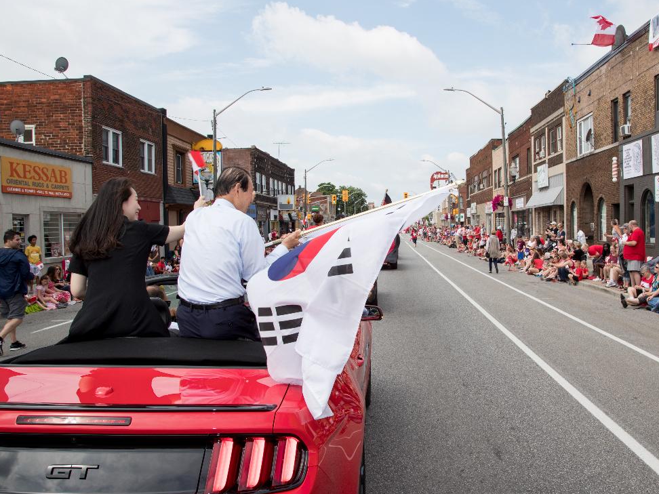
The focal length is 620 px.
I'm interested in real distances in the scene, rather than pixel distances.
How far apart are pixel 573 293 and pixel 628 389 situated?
11015 mm

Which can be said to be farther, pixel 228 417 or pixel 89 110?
pixel 89 110

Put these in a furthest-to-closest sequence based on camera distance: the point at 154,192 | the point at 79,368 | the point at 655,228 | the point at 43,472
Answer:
the point at 154,192 → the point at 655,228 → the point at 79,368 → the point at 43,472

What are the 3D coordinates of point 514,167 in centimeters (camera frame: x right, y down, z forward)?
(1549, -662, 5044)

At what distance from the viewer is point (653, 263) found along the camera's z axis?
1428 cm

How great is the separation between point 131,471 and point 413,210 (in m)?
1.62

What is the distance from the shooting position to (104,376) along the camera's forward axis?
8.50ft

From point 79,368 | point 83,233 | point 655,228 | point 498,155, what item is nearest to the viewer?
point 79,368

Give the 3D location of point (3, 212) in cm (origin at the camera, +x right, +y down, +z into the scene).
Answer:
(-1064, -114, 2074)

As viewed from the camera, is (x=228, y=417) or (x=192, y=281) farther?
(x=192, y=281)

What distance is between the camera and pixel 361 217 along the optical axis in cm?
294

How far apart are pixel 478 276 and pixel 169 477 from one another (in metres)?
21.5

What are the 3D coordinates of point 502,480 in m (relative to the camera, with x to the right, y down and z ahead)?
(1.18, 1.59, 4.18)

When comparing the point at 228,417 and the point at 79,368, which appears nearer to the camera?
the point at 228,417

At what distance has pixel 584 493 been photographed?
3919 mm

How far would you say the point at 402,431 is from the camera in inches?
207

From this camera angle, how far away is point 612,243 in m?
18.7

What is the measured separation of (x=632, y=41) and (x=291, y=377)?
87.1 ft

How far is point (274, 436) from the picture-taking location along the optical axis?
2.30 meters

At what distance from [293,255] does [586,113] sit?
31.8 meters

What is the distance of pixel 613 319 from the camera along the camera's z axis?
38.7 ft

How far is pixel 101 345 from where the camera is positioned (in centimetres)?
303

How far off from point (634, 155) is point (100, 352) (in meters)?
25.5
